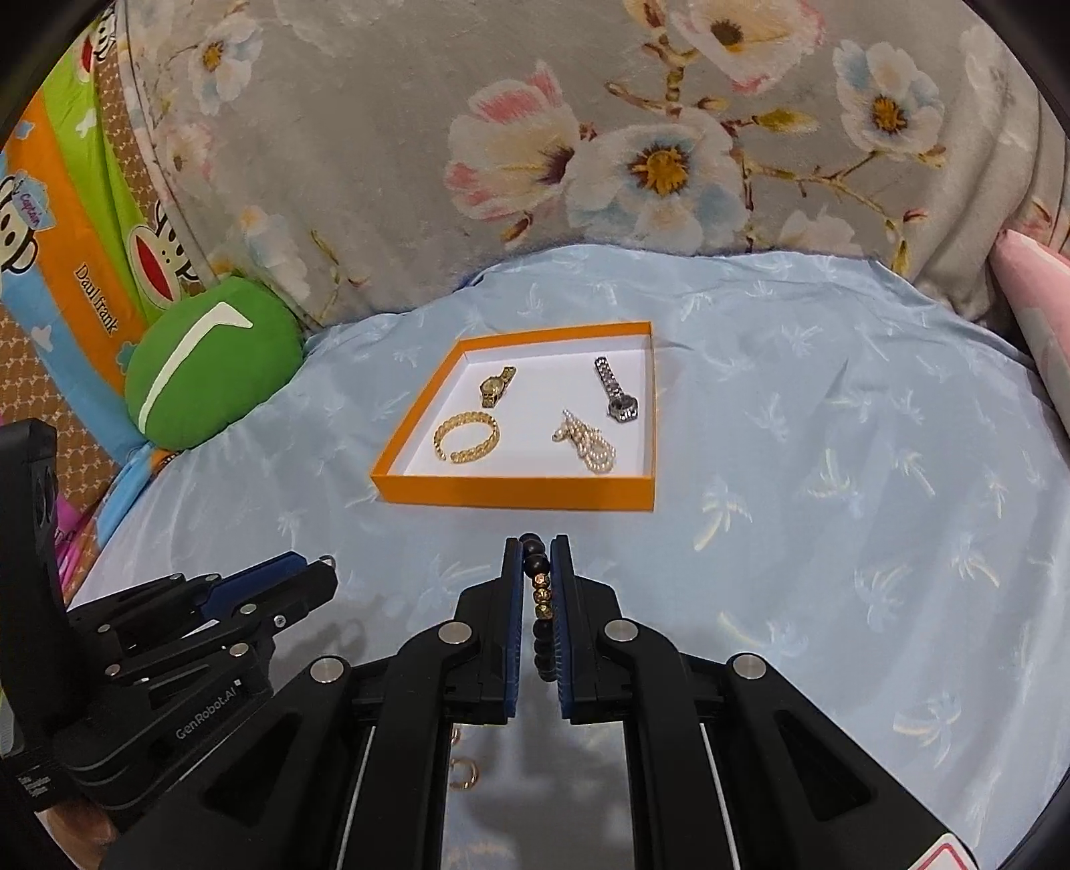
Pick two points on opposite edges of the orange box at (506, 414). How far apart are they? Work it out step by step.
Physical span ~ 21.3 cm
Edge pixels: (406, 413), (656, 416)
Span in pixels = sqrt((656 - 406)**2 + (416 - 413)**2) = 250 px
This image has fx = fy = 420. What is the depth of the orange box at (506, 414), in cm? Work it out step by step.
Distance = focal length * physical span / span in pixels = 420 * 21.3 / 250 = 35.8 cm
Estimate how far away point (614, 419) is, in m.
0.328
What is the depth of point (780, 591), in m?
0.189
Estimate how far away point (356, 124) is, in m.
0.357
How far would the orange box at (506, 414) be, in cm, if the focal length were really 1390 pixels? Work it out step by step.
Distance = focal length * physical span / span in pixels = 1390 * 21.3 / 250 = 118.4 cm
